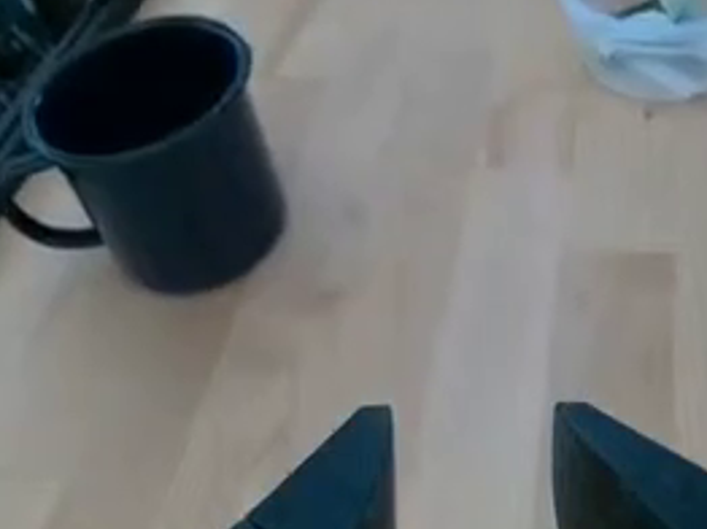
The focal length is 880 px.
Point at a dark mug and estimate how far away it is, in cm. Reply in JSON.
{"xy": [206, 184], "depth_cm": 36.9}
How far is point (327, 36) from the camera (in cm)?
52.9
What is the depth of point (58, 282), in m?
0.429
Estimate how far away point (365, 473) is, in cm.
8.4
